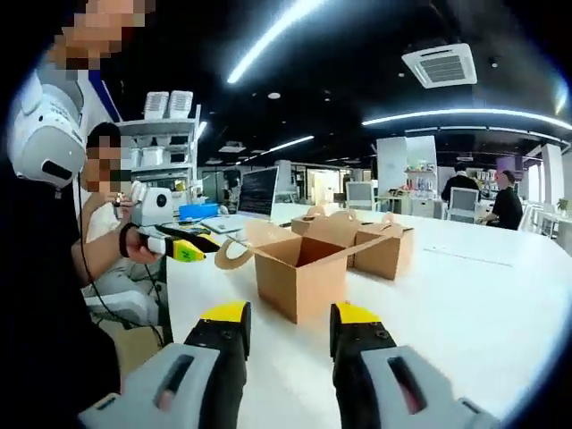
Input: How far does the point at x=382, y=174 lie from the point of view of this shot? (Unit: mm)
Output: I'd say 4692 millimetres.
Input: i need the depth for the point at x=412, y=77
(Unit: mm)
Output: Roughly 1711 millimetres.
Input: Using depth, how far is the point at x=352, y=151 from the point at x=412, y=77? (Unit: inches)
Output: That's roughly 135 inches.
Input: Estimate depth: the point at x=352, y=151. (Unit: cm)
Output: Somewhere near 514 centimetres.
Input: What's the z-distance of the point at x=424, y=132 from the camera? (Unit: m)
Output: 3.51 metres or so.
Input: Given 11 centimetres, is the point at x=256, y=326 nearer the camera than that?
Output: no
